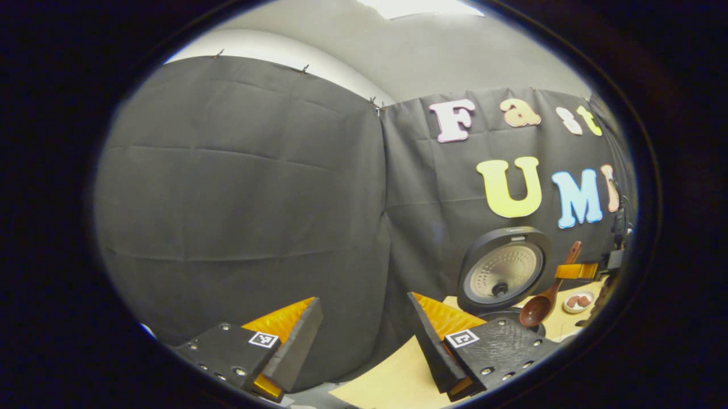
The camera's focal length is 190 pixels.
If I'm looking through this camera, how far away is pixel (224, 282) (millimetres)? I'd estimate 413 mm.
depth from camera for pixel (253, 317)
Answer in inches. Somewhere near 17.4 in.
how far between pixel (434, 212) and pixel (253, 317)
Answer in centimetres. It comes to 99.1 cm.
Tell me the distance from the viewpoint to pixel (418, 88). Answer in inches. The depth is 91.8 in.
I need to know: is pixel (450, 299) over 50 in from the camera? nope
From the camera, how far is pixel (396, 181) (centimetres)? Depth: 106.6 cm.
